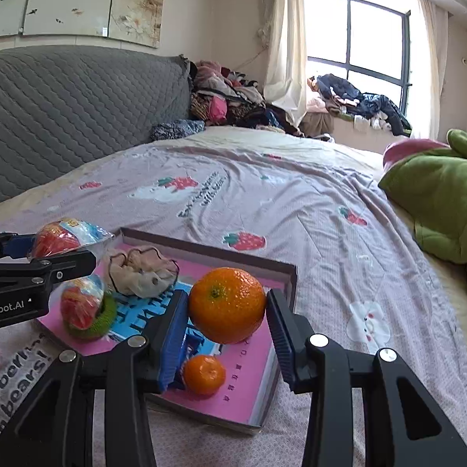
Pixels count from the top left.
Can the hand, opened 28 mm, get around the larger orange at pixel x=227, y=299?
No.
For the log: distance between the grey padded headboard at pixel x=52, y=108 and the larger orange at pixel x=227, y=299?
About 1014 mm.
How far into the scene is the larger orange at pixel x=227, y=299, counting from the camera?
About 109 mm.
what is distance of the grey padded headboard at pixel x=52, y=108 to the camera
About 644 mm.
